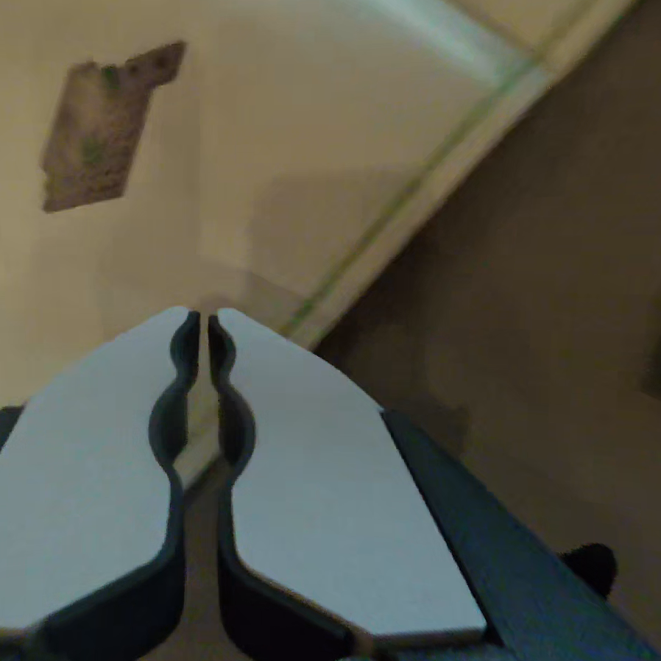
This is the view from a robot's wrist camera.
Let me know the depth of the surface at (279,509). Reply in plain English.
Around 7.7 cm.
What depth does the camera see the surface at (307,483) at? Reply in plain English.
Approximately 8.2 cm.
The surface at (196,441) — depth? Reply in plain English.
Depth: 16.5 cm.
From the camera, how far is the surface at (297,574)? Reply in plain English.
Depth: 6.9 cm.
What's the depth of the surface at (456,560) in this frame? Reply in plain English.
About 7.5 cm from the camera.
